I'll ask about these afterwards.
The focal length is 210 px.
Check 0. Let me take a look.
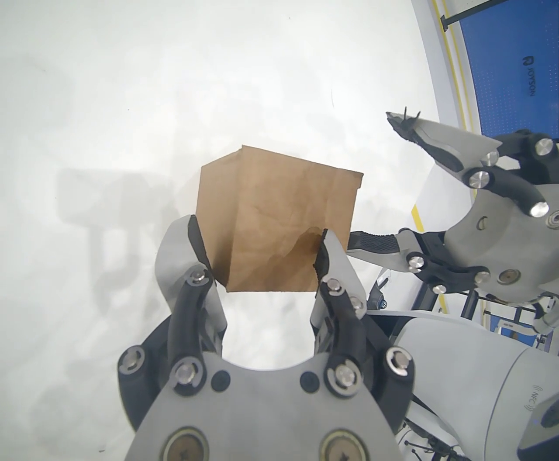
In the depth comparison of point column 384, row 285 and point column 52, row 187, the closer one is point column 52, row 187.
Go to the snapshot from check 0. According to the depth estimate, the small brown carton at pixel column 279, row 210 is 12.0 cm from the camera.
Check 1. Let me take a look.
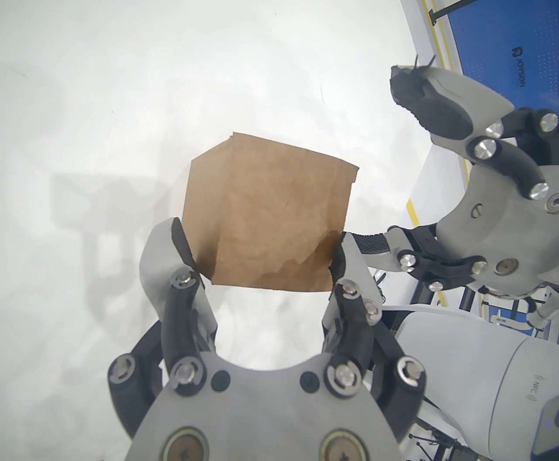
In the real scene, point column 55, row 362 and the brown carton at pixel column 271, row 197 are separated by 18.3 cm, point to point.
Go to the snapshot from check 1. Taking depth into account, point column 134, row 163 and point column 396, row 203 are 44.1 cm apart.
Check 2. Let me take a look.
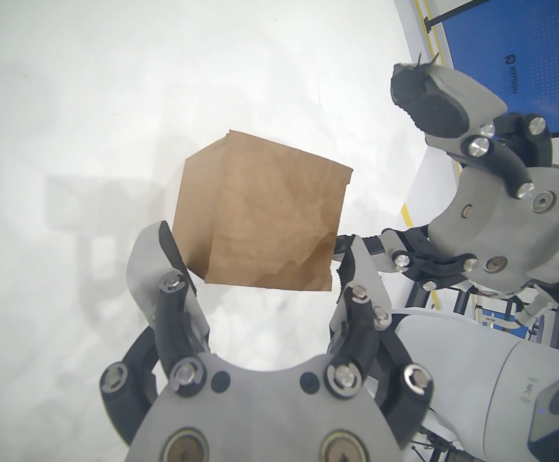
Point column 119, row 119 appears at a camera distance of 14.0 cm.
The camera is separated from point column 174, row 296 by 8.0 cm.
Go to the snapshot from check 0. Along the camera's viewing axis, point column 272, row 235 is 12.2 cm out.
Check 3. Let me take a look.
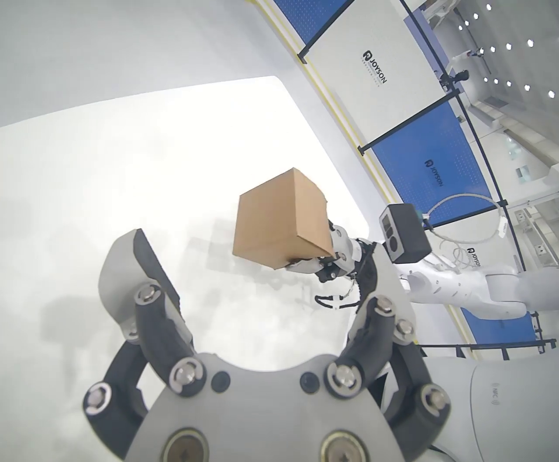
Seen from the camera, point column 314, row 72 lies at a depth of 264.7 cm.
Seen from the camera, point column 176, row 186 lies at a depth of 29.6 cm.
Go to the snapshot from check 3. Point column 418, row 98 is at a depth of 222.9 cm.
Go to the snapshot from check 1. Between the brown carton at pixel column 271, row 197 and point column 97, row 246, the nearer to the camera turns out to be the brown carton at pixel column 271, row 197.
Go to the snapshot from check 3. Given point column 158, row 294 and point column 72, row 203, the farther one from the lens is point column 72, row 203.
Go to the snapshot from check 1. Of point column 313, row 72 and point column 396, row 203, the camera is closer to point column 313, row 72.
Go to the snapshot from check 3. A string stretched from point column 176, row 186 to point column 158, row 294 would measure 25.6 cm.
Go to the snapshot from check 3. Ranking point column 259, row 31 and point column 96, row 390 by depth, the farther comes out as point column 259, row 31.
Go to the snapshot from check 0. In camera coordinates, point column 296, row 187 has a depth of 12.3 cm.
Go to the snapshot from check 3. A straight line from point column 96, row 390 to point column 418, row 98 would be 320.4 cm long.
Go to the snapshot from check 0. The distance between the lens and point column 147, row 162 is 15.2 cm.
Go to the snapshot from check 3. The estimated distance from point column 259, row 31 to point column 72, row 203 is 290.3 cm.
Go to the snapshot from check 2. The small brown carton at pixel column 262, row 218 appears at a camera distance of 11.3 cm.
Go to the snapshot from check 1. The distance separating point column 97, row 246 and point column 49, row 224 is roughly 3.0 cm.
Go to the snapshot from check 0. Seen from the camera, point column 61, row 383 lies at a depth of 13.5 cm.
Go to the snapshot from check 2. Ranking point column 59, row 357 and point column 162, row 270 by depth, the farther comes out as point column 59, row 357.
